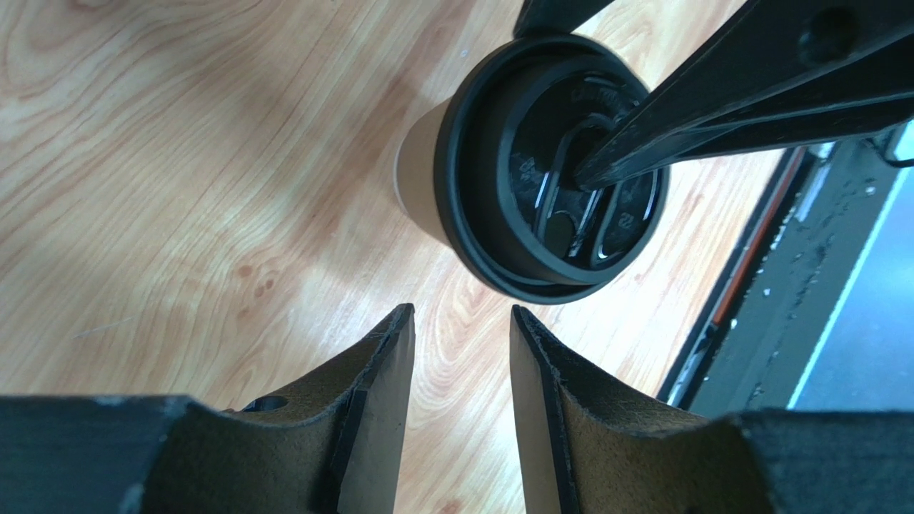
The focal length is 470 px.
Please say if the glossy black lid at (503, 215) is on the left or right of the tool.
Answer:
Right, judging by the image.
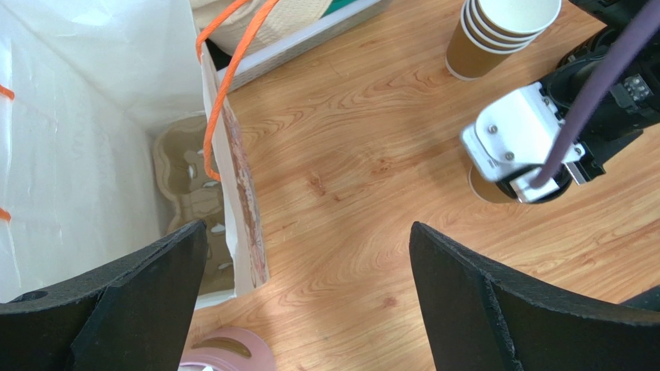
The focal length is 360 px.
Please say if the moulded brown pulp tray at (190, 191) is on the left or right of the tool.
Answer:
Left, judging by the image.
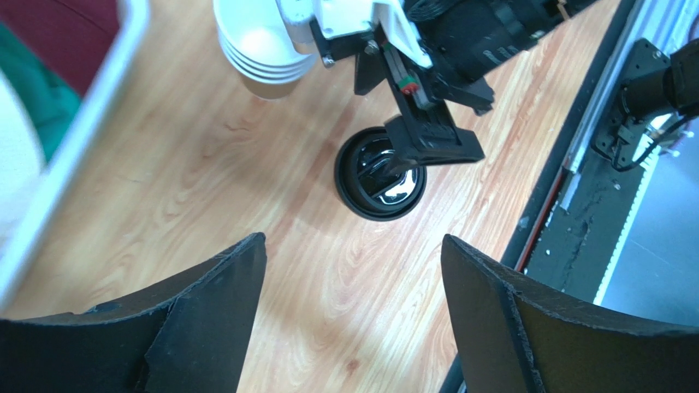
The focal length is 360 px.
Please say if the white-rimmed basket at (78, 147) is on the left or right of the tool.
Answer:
Left, judging by the image.
